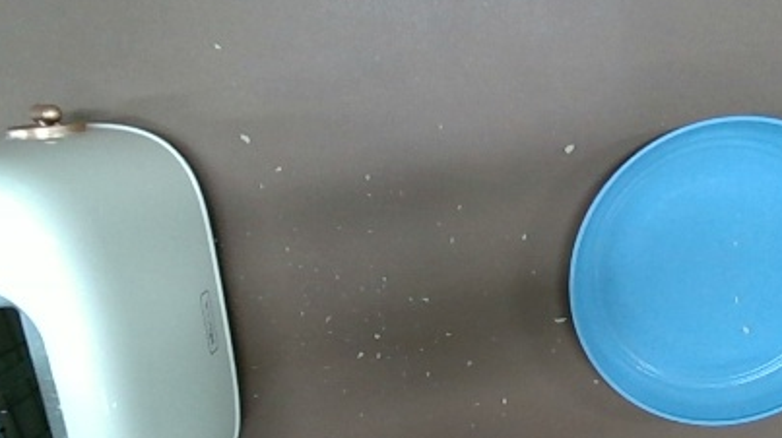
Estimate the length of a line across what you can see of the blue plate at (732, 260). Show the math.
Physical size ≈ 19.6 cm
Edge pixels: (729, 119), (729, 423)
Size in pixels = 423 − 119 = 304 px
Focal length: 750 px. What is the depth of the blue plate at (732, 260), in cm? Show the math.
Depth = focal length × physical size ÷ size in pixels = 750 × 19.6 ÷ 304 = 48.4 cm
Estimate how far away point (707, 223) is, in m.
0.471
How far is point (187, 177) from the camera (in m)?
0.451
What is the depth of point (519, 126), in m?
0.458
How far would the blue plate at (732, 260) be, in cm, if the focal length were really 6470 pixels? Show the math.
Depth = focal length × physical size ÷ size in pixels = 6470 × 19.6 ÷ 304 = 417.1 cm
